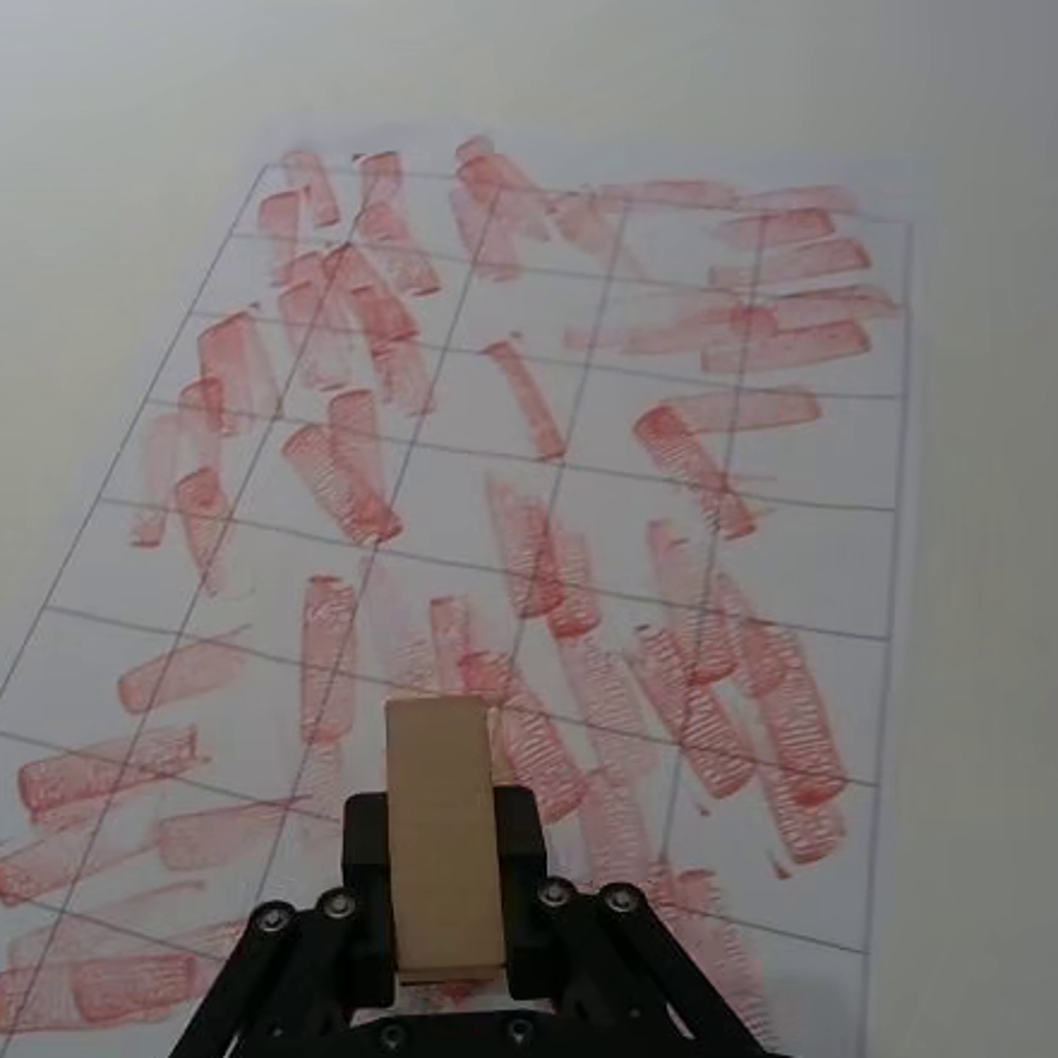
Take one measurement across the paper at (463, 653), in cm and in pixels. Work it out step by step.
True size: about 20.0 cm
Edge pixels: (20, 621), (888, 685)
Apparent size = sqrt((888 - 20)^2 + (685 - 621)^2) = 870 px
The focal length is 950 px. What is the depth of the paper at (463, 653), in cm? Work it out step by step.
Distance = focal length * true size / apparent size = 950 * 20.0 / 870 = 21.8 cm
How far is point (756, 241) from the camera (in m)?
0.259
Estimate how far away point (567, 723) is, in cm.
20.2
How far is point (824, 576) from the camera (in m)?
0.211
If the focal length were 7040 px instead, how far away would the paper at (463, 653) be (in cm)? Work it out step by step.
Distance = focal length * true size / apparent size = 7040 * 20.0 / 870 = 161.8 cm
